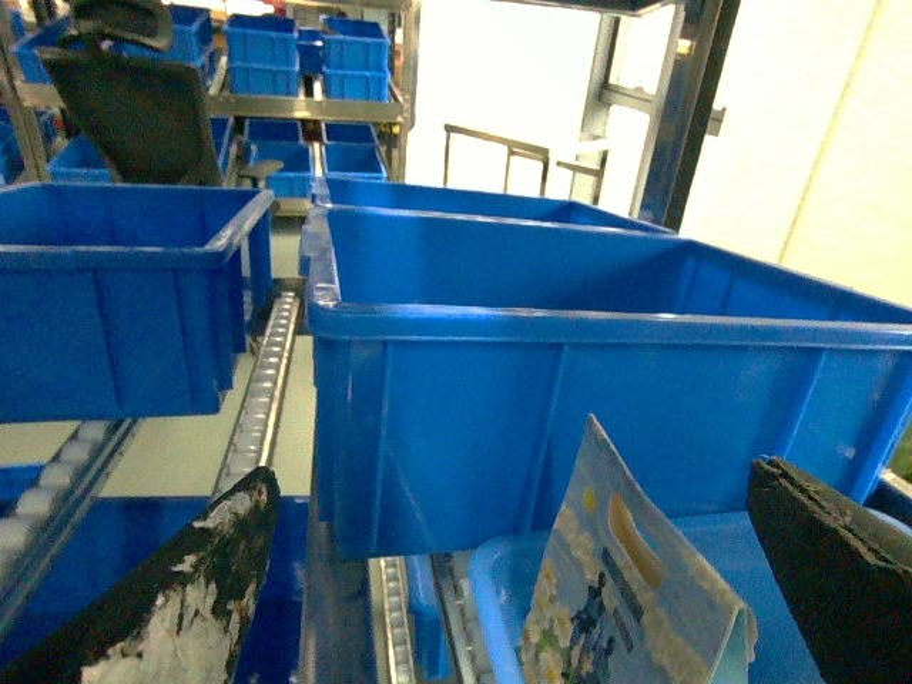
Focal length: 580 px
How far is it, along the gripper's heading, from the fingertips to the bag at (627, 599)? Roughly is fine.
About 8cm.
how much left or right till im lined up with the bag at (627, 599)
Roughly is fine.
6cm to the right.
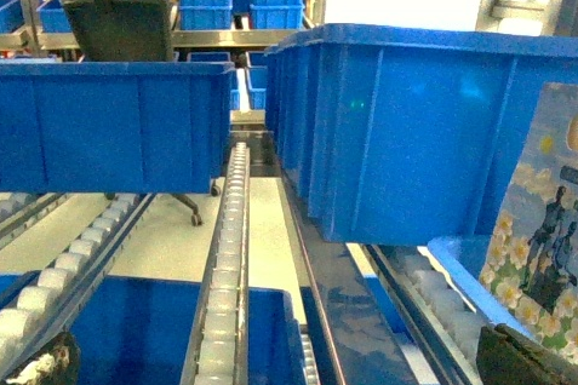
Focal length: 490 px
How far is it, along the gripper's heading, from the fingertips to the flowered bag at (556, 240)? Roughly is fine.
About 17cm.
how much left or right till im lined up with the flowered bag at (556, 240)
Roughly is fine.
17cm to the right.
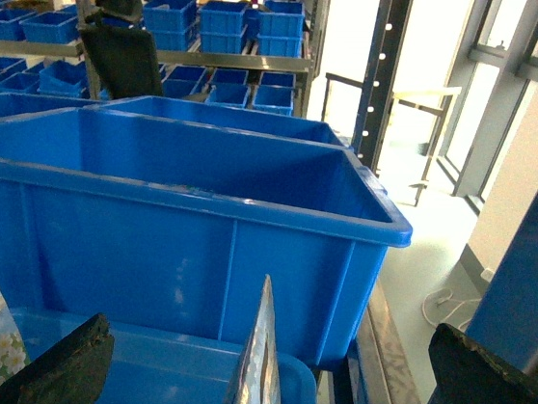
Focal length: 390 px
How far is it, along the gripper's heading, from the fingertips to the bag at (254, 395)? Roughly is fine.
About 5cm.
